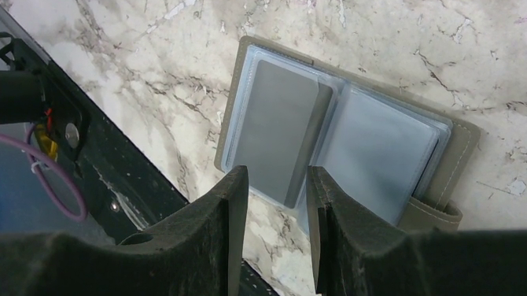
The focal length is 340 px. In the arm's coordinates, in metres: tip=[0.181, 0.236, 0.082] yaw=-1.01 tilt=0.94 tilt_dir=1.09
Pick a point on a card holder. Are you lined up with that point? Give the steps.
Card holder: at (311, 116)
Going straight down, the gripper lands at: (334, 153)
Offset right in the picture ~ -0.018 m
Offset up in the picture ~ 0.021 m
Picture right, in the arm's axes = (cos(yaw), sin(yaw)) = (cos(-1.01), sin(-1.01)) = (0.532, -0.847)
Picture up, in the arm's axes = (-sin(yaw), cos(yaw)) = (0.847, 0.532)
Move = offset right * picture right + offset up * picture up = -0.018 * (0.532, -0.847) + 0.021 * (0.847, 0.532) = (0.008, 0.026) m
New position = tip + move = (0.181, 0.236) + (0.008, 0.026) = (0.189, 0.262) m
Length of the move = sqrt(0.008**2 + 0.026**2) = 0.027 m
Lined up (within 0.02 m)? 0.027 >= 0.02, so no
